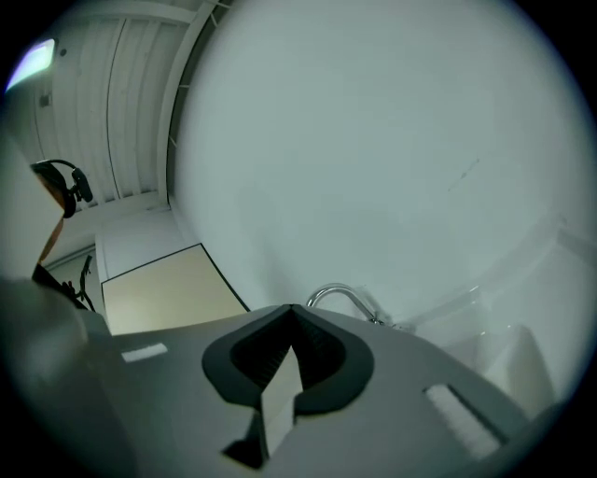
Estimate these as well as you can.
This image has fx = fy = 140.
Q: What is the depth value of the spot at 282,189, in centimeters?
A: 42.5 centimeters.
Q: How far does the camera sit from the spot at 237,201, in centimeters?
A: 58.0 centimeters.
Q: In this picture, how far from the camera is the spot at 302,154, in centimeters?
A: 34.5 centimeters.
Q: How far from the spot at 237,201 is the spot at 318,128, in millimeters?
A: 441 millimeters.
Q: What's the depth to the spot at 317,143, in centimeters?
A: 31.1 centimeters.
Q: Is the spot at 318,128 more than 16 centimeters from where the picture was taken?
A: Yep.
